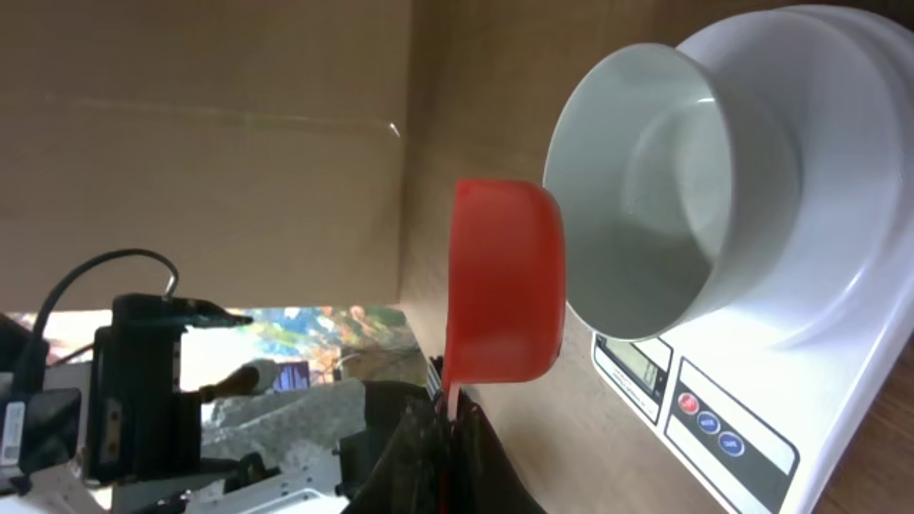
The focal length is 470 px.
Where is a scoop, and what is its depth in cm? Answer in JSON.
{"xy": [506, 297], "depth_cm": 10.5}
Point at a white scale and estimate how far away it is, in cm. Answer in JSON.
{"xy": [753, 386], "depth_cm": 20.3}
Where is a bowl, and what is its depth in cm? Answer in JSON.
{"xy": [671, 180], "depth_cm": 22.0}
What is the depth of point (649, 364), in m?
0.270
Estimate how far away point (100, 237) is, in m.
0.880
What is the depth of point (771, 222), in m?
0.157
